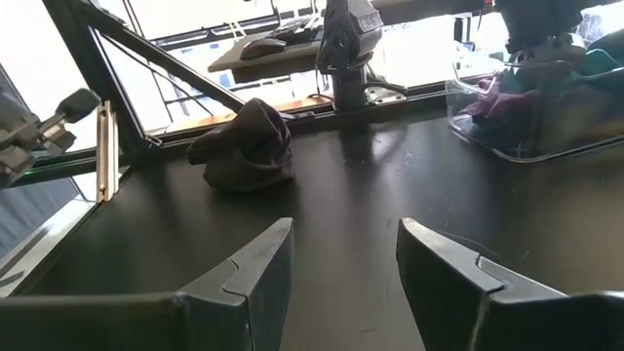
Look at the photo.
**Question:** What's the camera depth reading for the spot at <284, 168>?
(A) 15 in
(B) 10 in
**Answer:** (A)

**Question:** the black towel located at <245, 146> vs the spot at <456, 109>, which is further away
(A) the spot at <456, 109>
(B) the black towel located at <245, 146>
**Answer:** (A)

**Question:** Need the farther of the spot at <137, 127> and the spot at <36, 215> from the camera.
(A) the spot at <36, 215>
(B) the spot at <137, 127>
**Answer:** (A)

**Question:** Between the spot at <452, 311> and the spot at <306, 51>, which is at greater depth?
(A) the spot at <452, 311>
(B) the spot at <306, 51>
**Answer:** (B)

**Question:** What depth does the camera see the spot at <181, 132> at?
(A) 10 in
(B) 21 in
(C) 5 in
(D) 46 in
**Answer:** (B)

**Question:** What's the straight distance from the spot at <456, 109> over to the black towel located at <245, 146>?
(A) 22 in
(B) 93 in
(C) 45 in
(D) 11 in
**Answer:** (D)

